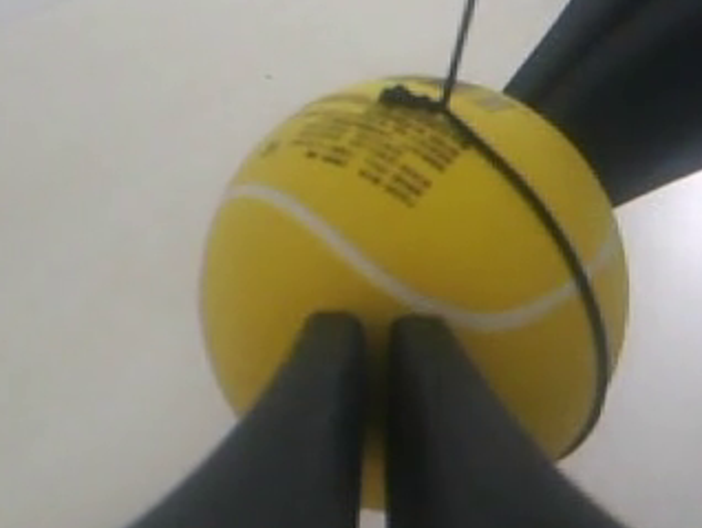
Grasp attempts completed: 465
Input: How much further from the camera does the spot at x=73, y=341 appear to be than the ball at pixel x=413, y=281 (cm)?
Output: 30.2 cm
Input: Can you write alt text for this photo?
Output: A yellow ball with a curved white line hangs from a dark cord behind two dark gripper fingers.
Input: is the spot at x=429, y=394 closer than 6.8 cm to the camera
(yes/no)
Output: no
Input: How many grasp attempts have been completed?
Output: 465 grasp attempts
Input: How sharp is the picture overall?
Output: Soft and somewhat blurry
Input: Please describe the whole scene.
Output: A yellow ball with a wavy white line and some small dark print is held by a thin dark cord against a pale background. Two blurry dark gripper fingers reach in from the bottom edge. A large black shape is partly visible behind the ball at the upper right.
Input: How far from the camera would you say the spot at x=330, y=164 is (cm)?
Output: 13.4 cm
